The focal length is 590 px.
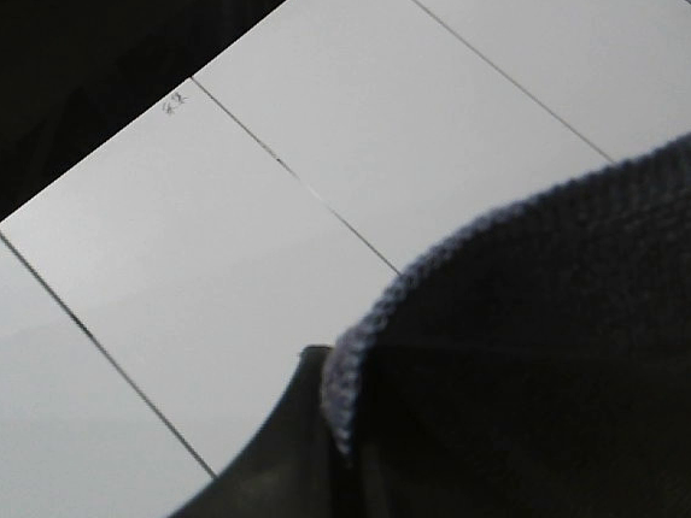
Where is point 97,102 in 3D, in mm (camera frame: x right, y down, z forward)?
(-1075, -676, 2550)

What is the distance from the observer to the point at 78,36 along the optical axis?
8.239 ft

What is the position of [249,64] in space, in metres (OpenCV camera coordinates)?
(-0.163, -0.329, 0.991)

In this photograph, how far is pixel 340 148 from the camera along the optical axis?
966 mm

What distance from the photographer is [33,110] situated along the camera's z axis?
2.463 m

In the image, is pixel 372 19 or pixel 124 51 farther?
pixel 124 51

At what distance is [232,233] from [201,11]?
6.784 ft

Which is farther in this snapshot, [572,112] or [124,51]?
[124,51]

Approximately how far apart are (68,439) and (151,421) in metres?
0.113

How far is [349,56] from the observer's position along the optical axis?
100.8cm

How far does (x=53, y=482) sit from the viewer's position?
2.695 feet

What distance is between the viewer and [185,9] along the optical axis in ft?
8.577

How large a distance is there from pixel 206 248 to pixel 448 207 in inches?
15.21

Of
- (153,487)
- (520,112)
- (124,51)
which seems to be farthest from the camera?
(124,51)

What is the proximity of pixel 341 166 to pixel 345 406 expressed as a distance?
0.881m

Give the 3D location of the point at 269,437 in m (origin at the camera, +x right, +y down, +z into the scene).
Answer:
(-0.011, 0.025, 0.084)

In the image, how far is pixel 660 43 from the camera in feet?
3.485

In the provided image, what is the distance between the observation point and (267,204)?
934 millimetres

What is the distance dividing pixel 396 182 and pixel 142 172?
403mm

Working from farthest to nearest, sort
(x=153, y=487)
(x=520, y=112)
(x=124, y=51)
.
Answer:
(x=124, y=51), (x=520, y=112), (x=153, y=487)

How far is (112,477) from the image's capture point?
828 millimetres

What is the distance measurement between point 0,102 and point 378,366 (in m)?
2.796
